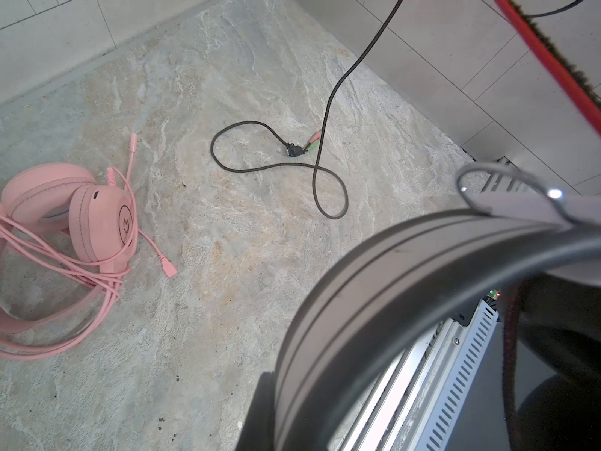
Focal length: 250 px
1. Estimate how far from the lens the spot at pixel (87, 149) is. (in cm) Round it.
The camera is 39 cm from the spot at pixel (87, 149).
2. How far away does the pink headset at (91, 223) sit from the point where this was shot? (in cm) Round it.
That's 27 cm.
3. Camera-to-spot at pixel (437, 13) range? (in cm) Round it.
57 cm.
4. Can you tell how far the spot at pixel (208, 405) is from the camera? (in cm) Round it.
Maybe 32 cm.
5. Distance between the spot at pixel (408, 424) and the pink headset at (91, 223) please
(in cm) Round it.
~51 cm
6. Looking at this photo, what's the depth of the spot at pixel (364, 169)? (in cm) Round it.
I'd say 54 cm.
